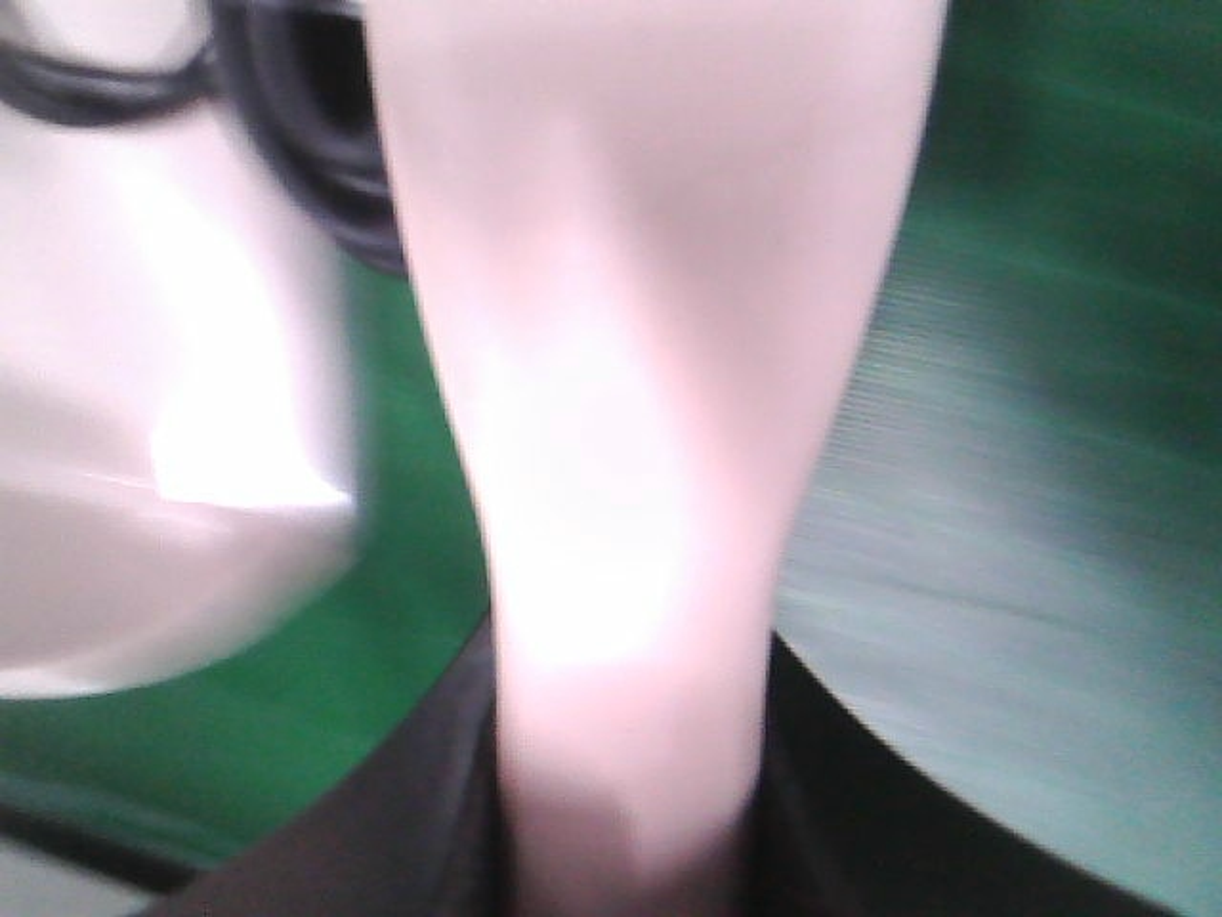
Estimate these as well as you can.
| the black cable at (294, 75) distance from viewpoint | 123 mm |
